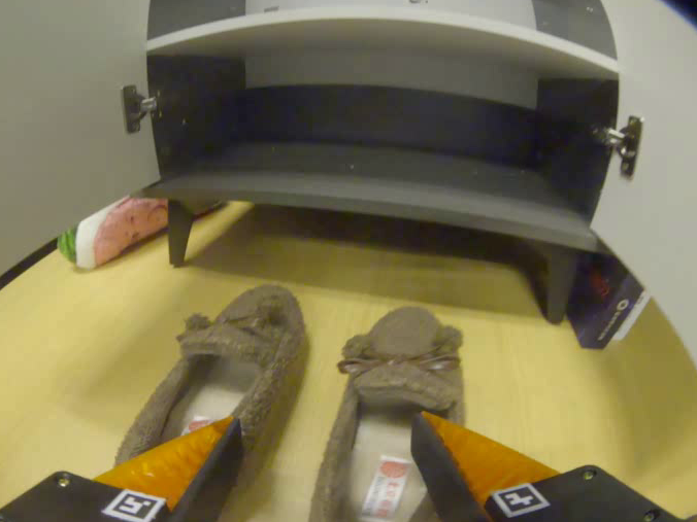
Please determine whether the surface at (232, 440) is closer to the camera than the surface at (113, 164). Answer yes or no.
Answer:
yes
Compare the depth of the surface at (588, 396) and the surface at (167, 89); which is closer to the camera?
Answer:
surface at (588, 396)
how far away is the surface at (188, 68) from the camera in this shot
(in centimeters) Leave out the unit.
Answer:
31.6
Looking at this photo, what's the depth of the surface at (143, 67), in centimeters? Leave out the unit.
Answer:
24.4
